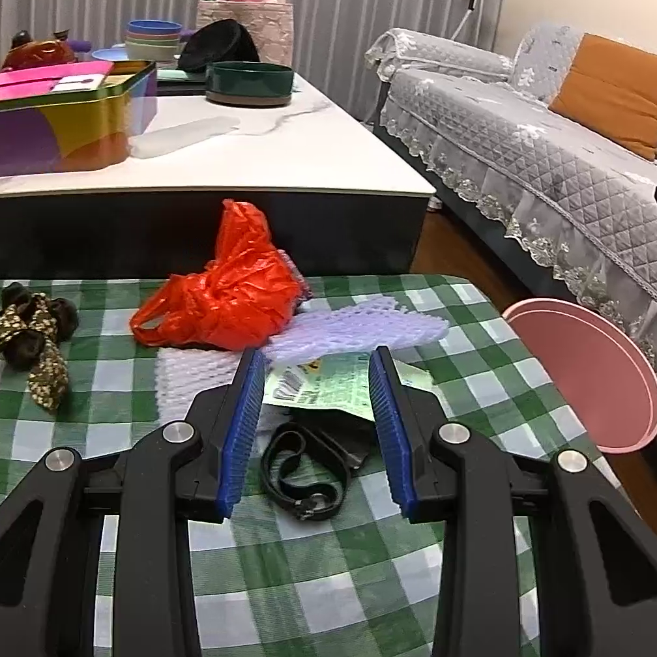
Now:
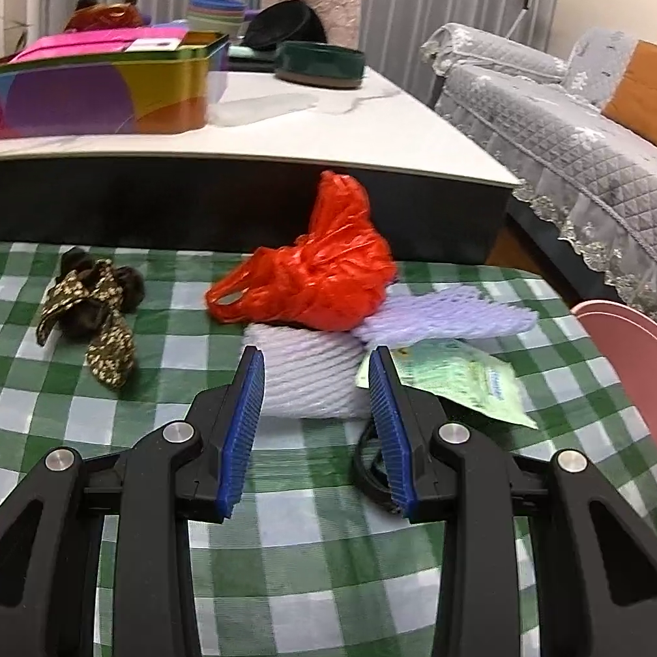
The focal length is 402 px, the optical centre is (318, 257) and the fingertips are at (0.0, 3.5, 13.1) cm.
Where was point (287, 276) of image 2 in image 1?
[194, 301]
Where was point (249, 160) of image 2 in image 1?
[164, 191]
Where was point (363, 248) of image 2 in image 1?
[262, 271]
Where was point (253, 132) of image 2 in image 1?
[173, 162]
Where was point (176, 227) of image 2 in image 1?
[105, 258]
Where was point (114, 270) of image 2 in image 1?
[48, 303]
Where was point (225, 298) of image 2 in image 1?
[148, 324]
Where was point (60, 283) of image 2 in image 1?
[1, 317]
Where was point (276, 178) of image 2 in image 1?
[193, 206]
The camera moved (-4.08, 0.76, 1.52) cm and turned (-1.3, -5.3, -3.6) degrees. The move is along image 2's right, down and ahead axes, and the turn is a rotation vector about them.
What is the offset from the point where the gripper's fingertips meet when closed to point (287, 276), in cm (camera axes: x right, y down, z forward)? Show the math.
Same point in image 1: (194, 301)
Lens distortion: too large to triangulate
Depth by eye ≈ 25.2 cm
Right of the camera = (x − centre x) × depth / focal length = (287 − 318) × 25.2 / 402 = -1.9 cm
Down from the camera = (y − centre y) × depth / focal length = (276 − 257) × 25.2 / 402 = 1.2 cm
Offset = (right, down, depth) − fingertips = (-1.9, 1.2, 25.2) − (0.0, 3.5, 13.1) = (-1.9, -2.3, 12.1) cm
Between the fingers? no
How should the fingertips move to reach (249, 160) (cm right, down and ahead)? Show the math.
Same point in image 1: (164, 191)
Lens distortion: too large to triangulate
Depth by eye ≈ 30.2 cm
Right of the camera ≈ -5.3 cm
Down from the camera ≈ -7.5 cm
Offset = (right, down, depth) − fingertips = (-5.3, -7.5, 30.2) − (0.0, 3.5, 13.1) = (-5.3, -11.0, 17.1) cm
Between the fingers? no
